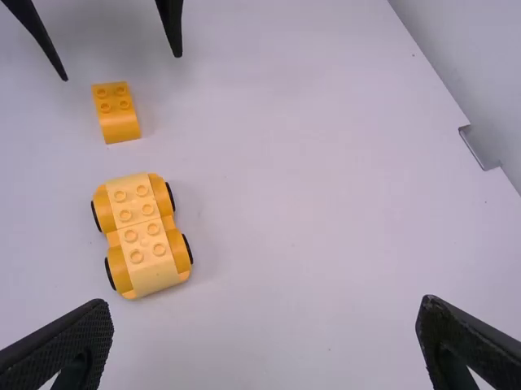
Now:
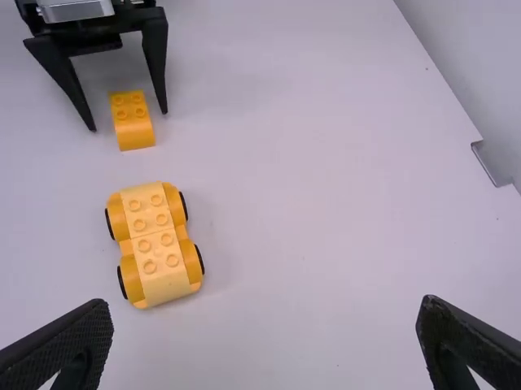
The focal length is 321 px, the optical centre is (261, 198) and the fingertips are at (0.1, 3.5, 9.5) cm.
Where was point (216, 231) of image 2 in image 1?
[204, 221]
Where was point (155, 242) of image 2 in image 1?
[141, 232]
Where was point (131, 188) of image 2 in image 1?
[116, 180]
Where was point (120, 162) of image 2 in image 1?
[105, 155]
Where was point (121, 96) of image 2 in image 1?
[105, 88]
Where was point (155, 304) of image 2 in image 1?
[144, 294]
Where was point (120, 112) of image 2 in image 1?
[104, 105]
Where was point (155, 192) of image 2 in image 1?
[140, 183]
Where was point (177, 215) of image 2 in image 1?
[164, 206]
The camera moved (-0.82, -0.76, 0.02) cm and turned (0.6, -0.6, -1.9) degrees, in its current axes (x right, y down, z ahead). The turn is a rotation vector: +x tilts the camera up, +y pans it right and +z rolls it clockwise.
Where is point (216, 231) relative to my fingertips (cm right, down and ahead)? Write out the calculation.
Match in image 1: (204, 221)
Lens distortion: small
With the camera's turn undone = (204, 221) rotated by (-0.6, 0.6, 1.9) degrees = (207, 222)
Parallax in x = 207 - 216 = -9 px, too small to triangulate
Estimated depth: about 28.4 cm
Right of the camera = (x - centre x) * depth / focal length = (216 - 261) * 28.4 / 321 = -4.0 cm
Down from the camera = (y - centre y) * depth / focal length = (231 - 198) * 28.4 / 321 = 2.9 cm
From the fingertips = (right, down, depth) - fingertips = (-4.0, 2.9, 28.4) - (0.1, 3.5, 9.5) = (-4.1, -0.6, 18.9) cm
Would closing now pinch that exact spot? no
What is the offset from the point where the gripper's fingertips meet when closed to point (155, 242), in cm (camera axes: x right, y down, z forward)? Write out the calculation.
Match in image 1: (141, 232)
Lens distortion: small
With the camera's turn undone = (141, 232) rotated by (-0.6, 0.6, 1.9) degrees = (144, 231)
Parallax in x = 144 - 155 = -11 px
Pixels from centre = 144 - 261 = -117 px
Depth = (focal length * move right - pixels from centre * move ahead) / parallax = (321 * (-0.82) - (-117) * 0.02) / (-11) = (-263.22 - (-2.34)) / (-11) = -260.88 / (-11) = 23.7 cm
Right of the camera = (x - centre x) * depth / focal length = (155 - 261) * 23.7 / 321 = -7.8 cm
Down from the camera = (y - centre y) * depth / focal length = (242 - 198) * 23.7 / 321 = 3.2 cm
From the fingertips = (right, down, depth) - fingertips = (-7.8, 3.2, 23.7) - (0.1, 3.5, 9.5) = (-7.9, -0.3, 14.2) cm
Would closing now pinch that exact spot? no
